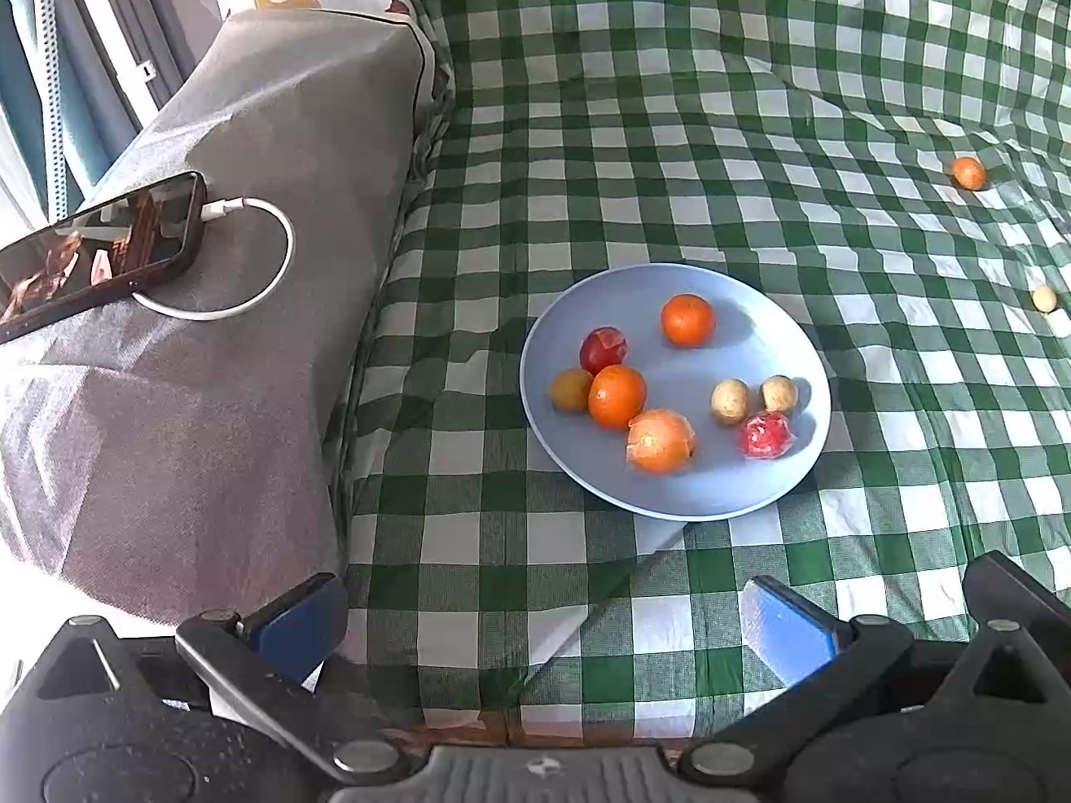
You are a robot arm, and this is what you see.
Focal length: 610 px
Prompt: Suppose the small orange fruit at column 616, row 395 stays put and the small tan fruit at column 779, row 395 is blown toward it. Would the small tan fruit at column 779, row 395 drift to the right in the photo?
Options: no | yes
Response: no

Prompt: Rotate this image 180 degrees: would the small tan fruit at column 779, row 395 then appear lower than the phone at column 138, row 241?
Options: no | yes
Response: no

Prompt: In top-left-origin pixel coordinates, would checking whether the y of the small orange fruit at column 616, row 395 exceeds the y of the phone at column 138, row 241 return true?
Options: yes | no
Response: yes

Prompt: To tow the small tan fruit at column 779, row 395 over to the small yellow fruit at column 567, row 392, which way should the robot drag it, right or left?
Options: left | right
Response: left

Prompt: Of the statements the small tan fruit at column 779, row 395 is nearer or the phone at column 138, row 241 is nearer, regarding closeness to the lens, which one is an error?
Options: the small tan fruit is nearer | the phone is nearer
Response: the small tan fruit is nearer

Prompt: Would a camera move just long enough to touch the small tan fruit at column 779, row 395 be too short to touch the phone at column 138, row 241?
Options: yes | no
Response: no

